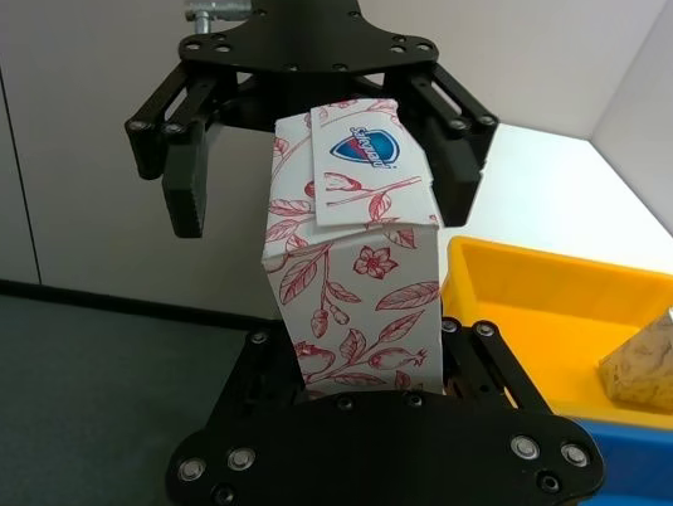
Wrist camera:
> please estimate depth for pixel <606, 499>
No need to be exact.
37 centimetres
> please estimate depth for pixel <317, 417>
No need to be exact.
12 centimetres
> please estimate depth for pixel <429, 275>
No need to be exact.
11 centimetres
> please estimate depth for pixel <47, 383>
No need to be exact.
101 centimetres
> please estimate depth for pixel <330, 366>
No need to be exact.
13 centimetres
